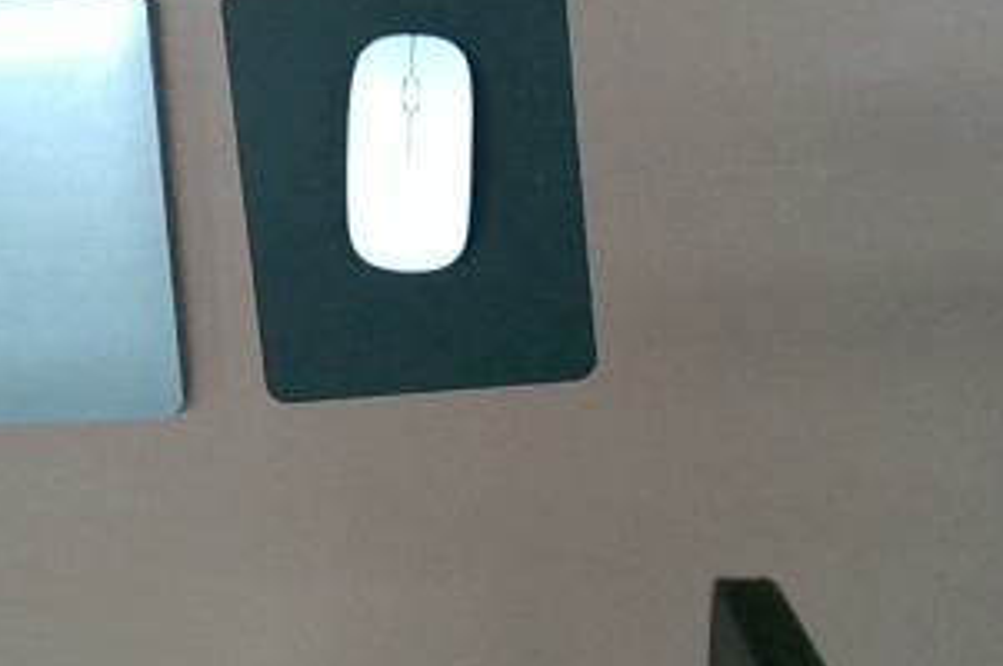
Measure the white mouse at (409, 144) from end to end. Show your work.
Real span ~ 11.3 cm
Edge pixels: (409, 34), (409, 271)
Span in the image = 271 - 34 = 237 px
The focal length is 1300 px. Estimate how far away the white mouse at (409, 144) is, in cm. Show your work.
Distance = focal length * real span / span in the image = 1300 * 11.3 / 237 = 62.0 cm
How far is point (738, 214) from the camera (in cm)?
62.4
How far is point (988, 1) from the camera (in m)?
0.606
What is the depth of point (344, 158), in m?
0.629
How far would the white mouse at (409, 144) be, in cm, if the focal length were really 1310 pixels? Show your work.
Distance = focal length * real span / span in the image = 1310 * 11.3 / 237 = 62.5 cm
